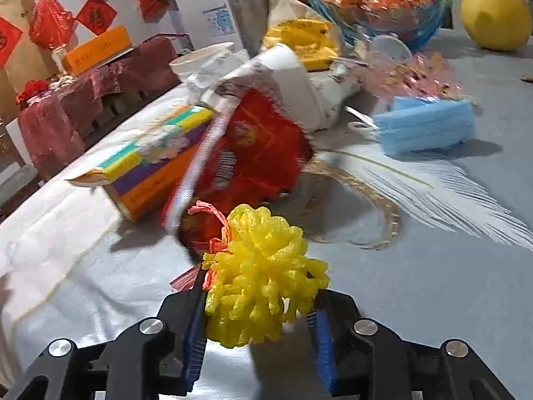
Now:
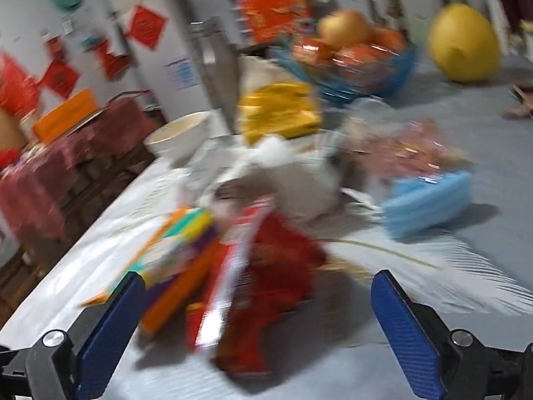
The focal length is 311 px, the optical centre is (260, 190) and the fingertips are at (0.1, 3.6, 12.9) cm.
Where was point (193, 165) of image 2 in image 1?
[200, 69]
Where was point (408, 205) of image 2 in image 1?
[402, 119]
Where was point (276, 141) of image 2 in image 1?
[285, 49]
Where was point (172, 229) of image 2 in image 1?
[170, 121]
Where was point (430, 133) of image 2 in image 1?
[441, 70]
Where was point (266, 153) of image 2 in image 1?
[273, 58]
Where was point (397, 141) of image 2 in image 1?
[404, 68]
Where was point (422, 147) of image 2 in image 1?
[429, 75]
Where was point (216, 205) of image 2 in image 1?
[215, 101]
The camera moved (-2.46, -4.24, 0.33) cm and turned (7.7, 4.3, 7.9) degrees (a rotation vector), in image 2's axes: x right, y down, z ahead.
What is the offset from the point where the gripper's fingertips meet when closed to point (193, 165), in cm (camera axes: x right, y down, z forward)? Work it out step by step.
Match in image 1: (200, 69)
Lens distortion: too large to triangulate
Estimated depth ≈ 26.5 cm
Right of the camera ≈ -5.9 cm
Down from the camera ≈ -2.2 cm
Offset = (right, down, depth) − fingertips = (-5.9, -2.2, 26.5) − (0.1, 3.6, 12.9) = (-6.0, -5.8, 13.6) cm
Between the fingers? no
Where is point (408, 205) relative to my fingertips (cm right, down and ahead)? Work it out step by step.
Match in image 1: (402, 119)
Lens distortion: too large to triangulate
Estimated depth ≈ 18.5 cm
Right of the camera ≈ 9.6 cm
Down from the camera ≈ 0.9 cm
Offset = (right, down, depth) − fingertips = (9.6, 0.9, 18.5) − (0.1, 3.6, 12.9) = (9.5, -2.7, 5.6) cm
Between the fingers? no
